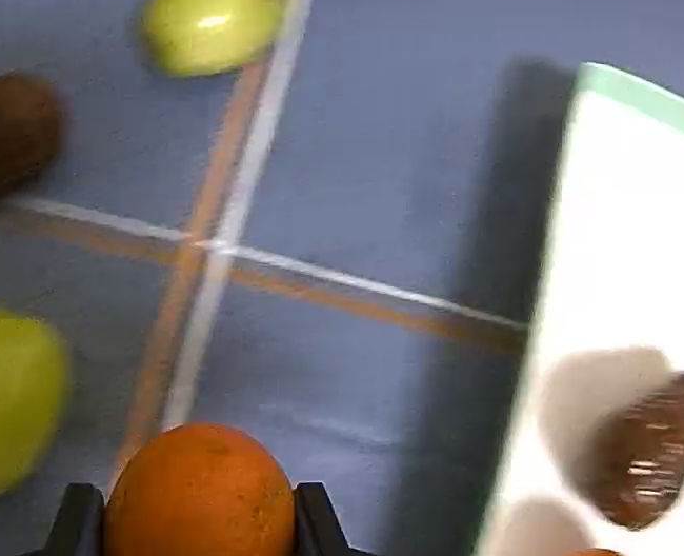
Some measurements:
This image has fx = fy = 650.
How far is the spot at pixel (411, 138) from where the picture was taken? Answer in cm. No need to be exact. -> 21 centimeters.
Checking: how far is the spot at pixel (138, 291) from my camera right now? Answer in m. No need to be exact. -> 0.18 meters.
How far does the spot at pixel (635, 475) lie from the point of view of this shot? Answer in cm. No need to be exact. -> 15 centimeters.
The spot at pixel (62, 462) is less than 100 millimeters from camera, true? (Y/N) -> N.
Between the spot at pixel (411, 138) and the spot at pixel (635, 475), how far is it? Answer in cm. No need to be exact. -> 13 centimeters.
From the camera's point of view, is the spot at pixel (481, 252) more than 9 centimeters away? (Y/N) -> Y.
